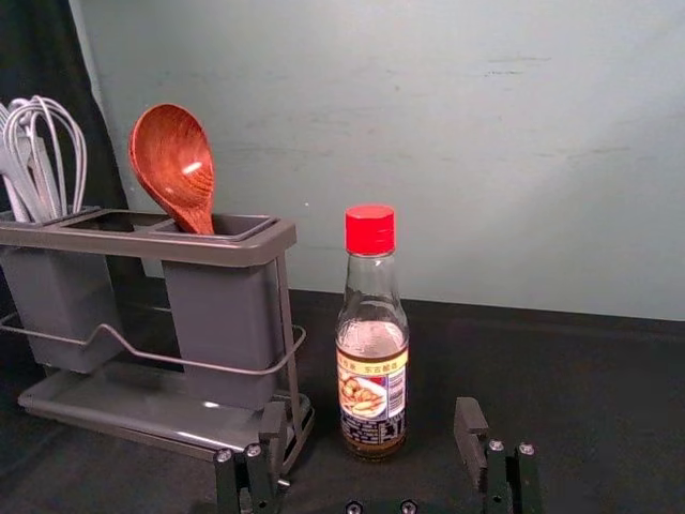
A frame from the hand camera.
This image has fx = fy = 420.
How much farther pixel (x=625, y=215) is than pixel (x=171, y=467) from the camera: forty-one centimetres.
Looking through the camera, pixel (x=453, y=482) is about twenty-eight centimetres away.
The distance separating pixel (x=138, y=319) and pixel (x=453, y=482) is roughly thirty-nine centimetres.
